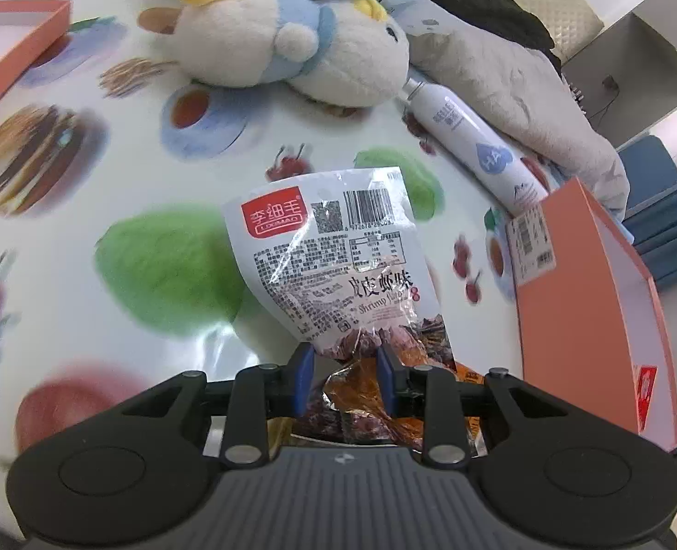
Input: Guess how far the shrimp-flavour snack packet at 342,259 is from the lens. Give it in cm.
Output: about 17.2 centimeters
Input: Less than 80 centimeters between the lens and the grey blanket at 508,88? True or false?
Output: true
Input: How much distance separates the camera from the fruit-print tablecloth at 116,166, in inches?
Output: about 7.2 inches
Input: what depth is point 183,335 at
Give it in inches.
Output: about 6.7 inches
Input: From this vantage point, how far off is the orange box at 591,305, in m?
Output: about 0.252 meters
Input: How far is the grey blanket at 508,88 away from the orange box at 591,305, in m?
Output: about 0.436 meters
